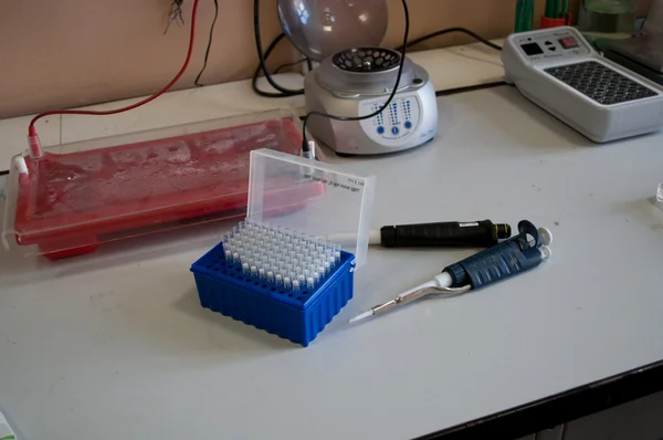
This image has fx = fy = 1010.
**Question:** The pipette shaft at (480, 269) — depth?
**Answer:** 0.995 m

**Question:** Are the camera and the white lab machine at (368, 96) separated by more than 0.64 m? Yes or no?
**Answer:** yes

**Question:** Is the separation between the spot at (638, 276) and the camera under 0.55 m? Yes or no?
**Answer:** no

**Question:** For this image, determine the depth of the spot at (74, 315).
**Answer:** 0.990 m

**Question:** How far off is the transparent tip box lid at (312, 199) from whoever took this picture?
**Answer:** 1.058 m

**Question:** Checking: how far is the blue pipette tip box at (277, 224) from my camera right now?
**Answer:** 1.029 m

